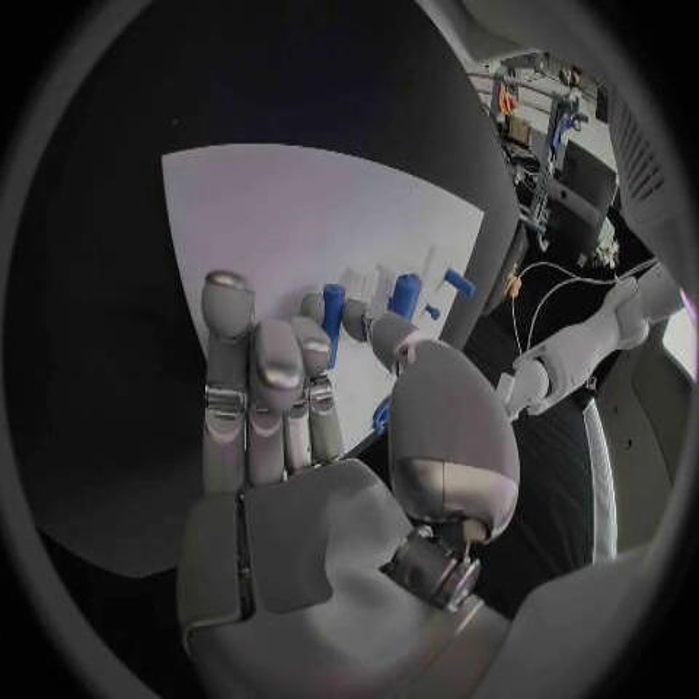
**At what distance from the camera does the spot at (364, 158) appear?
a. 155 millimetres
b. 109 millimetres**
b

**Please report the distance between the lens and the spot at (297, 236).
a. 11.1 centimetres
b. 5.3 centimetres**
a

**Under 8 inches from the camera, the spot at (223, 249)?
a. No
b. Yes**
b

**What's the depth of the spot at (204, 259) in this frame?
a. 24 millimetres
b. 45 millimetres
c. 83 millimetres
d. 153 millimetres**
c

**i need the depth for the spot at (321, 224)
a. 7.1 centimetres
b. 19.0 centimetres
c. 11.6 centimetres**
c

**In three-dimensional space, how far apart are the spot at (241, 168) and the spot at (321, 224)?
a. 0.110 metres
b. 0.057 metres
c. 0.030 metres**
b

